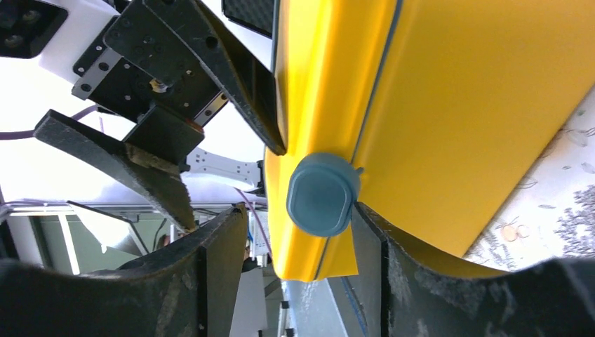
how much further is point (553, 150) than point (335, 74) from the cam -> about 2.1 in
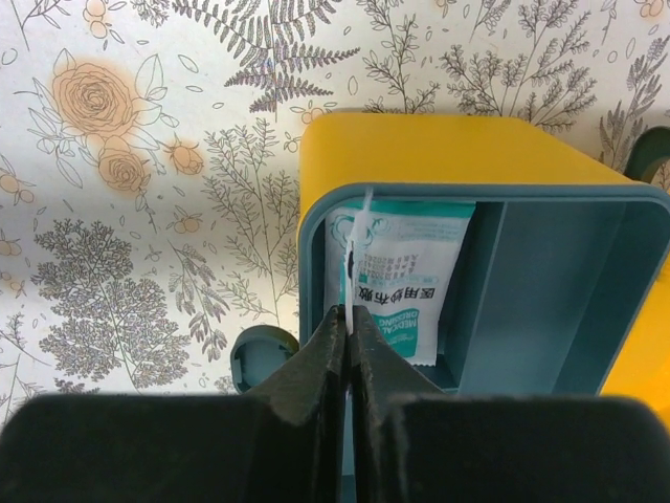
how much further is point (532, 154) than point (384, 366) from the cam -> about 4.5 in
